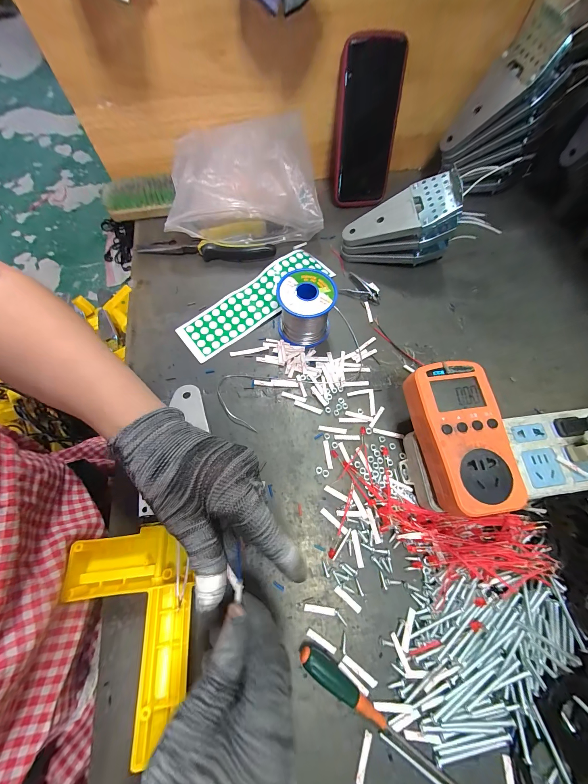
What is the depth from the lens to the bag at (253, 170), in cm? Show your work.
Edge pixels: (164, 225), (323, 224)
Real span across the line of sight ≈ 21.5 cm
Span in the image = √((323 - 164)² + (225 - 224)²) = 159 px
Focal length ≈ 280 px
Distance = focal length × real span / span in the image = 280 × 21.5 / 159 = 37.9 cm
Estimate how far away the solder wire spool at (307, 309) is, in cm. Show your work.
Edge pixels: (306, 270), (306, 348)
Real span across the line of sight ≈ 9.3 cm
Span in the image = 348 - 270 = 78 px
Distance = focal length × real span / span in the image = 280 × 9.3 / 78 = 33.4 cm
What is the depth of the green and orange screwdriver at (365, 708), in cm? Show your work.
Edge pixels: (300, 645), (439, 783)
Real span across the line of sight ≈ 15.1 cm
Span in the image = √((439 - 300)² + (783 - 645)²) = 196 px
Distance = focal length × real span / span in the image = 280 × 15.1 / 196 = 21.6 cm
